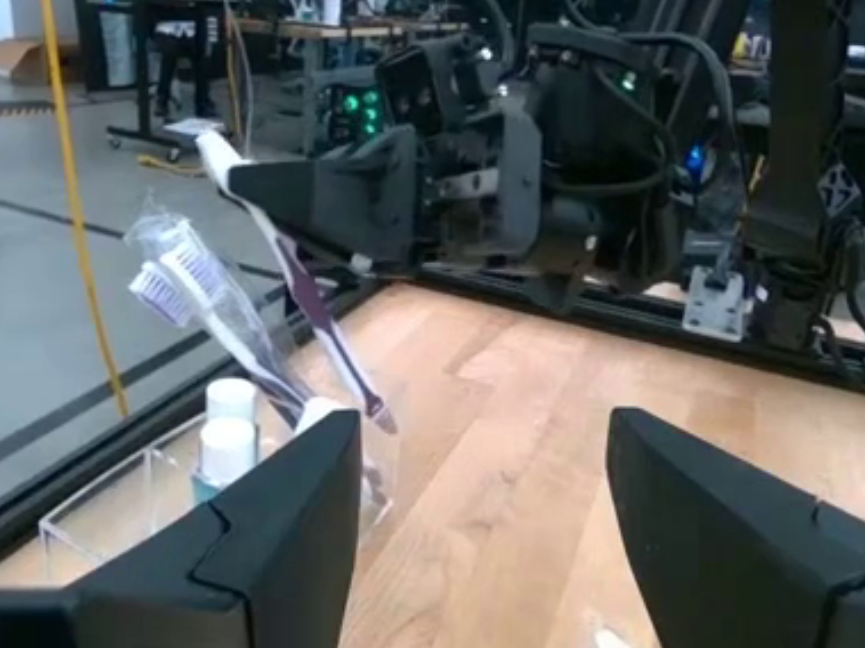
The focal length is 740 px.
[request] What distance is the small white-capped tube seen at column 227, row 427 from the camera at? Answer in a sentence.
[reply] It's roughly 31.1 centimetres from the lens.
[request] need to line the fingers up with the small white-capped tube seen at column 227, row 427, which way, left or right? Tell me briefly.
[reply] Should be left.
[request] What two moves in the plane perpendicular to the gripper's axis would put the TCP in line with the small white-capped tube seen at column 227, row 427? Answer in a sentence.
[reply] It's 8.9 centimetres to the left and 10.0 centimetres down in the gripper's frame.
